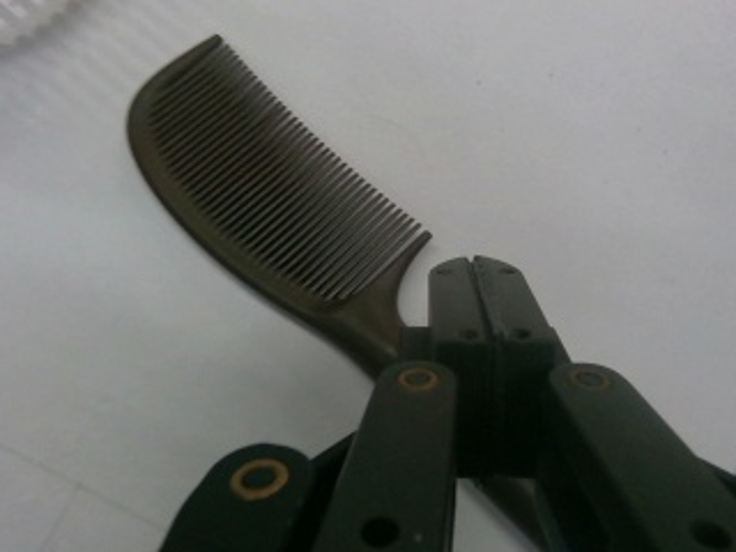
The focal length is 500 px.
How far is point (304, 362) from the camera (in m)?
0.157
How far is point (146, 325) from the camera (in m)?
0.157
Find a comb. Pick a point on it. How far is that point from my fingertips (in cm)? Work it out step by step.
Where the fingertips would meet: pixel (464, 304), depth ≈ 11.2 cm
Comb: pixel (281, 212), depth ≈ 16.0 cm
Forward = object depth − fingertip depth = 16.0 − 11.2 = 4.8 cm
Right of the fingertips ≈ -5.5 cm
Down from the fingertips ≈ -2.7 cm
Straight-line distance = √(forward² + right² + down²) = √(4.8² + (-5.5)² + (-2.7)²) = 7.8 cm
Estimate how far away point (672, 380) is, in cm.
16.1
